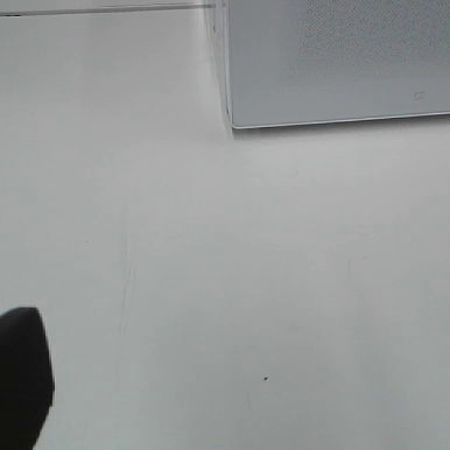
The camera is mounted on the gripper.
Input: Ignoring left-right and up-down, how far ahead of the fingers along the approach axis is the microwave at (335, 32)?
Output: 39 cm
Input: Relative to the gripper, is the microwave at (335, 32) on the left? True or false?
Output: false
